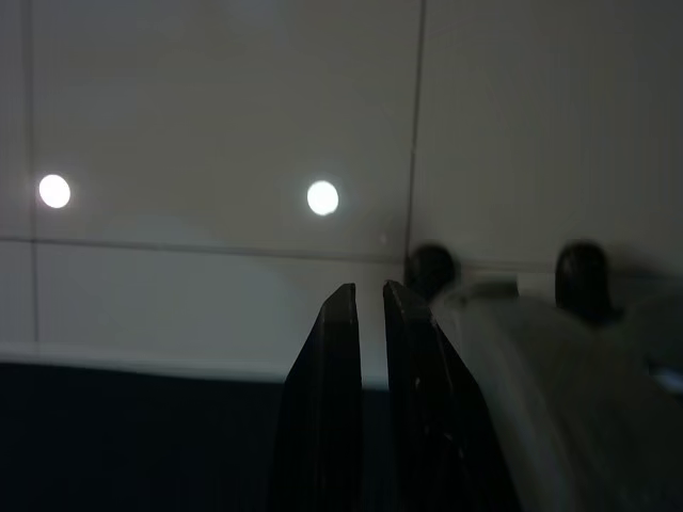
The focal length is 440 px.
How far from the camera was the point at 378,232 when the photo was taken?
61.7cm

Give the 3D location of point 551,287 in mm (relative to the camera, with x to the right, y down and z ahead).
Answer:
(299, 47, 629)

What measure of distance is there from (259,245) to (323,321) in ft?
1.792

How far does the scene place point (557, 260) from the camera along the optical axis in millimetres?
621

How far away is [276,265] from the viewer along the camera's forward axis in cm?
62.3

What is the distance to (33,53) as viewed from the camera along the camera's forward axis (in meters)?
0.608

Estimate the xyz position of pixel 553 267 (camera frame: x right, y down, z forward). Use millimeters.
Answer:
(300, 18, 626)

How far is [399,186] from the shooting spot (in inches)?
24.10

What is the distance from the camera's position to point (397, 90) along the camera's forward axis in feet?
1.965

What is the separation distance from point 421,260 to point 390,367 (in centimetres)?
53.6

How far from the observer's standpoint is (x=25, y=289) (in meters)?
0.631

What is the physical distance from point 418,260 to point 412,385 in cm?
55.0

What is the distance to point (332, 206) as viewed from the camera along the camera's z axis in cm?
61.1

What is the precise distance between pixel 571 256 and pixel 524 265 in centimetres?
6.3

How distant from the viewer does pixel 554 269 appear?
62.5 cm

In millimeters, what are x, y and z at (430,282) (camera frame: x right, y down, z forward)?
(118, 38, 602)

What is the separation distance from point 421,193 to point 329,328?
0.551m
